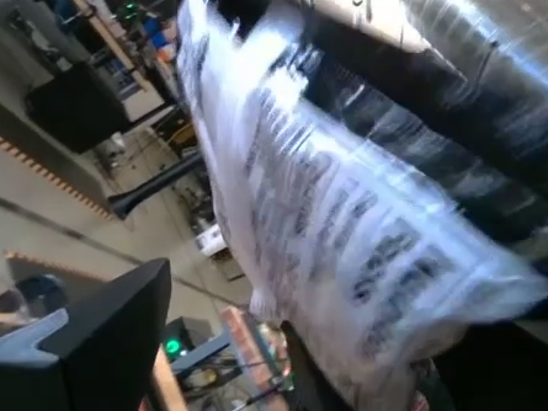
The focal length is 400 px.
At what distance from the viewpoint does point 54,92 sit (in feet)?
9.965

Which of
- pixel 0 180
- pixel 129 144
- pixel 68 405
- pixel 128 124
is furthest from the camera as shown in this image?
pixel 129 144

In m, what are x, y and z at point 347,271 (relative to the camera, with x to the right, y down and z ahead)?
(0.013, 0.012, 0.070)

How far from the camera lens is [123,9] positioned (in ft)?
10.828

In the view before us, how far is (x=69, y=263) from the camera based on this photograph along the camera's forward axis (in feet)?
7.955

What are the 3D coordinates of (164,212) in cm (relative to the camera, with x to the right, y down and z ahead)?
(-140.5, 8.7, 505.9)

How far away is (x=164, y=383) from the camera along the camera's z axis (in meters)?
0.693

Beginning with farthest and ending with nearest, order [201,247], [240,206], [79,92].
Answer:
[201,247]
[79,92]
[240,206]

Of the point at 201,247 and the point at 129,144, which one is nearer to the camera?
the point at 129,144

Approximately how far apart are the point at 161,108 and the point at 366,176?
15.572 ft

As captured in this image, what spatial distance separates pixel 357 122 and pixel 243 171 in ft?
0.092

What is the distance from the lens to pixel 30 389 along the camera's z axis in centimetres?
4.8

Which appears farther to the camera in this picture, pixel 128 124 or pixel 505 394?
pixel 128 124

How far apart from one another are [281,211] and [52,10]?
373.1 centimetres

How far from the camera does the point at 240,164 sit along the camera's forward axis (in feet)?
0.276

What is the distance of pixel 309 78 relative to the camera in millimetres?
70

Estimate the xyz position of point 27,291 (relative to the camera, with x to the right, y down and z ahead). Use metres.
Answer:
(-0.313, 0.109, 0.490)

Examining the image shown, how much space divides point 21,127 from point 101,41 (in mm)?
1133

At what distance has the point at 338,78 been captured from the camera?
2.70 inches

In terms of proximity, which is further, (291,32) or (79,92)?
(79,92)

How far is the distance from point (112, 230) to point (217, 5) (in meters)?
3.491

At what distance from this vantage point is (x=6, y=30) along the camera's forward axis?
123.28 inches
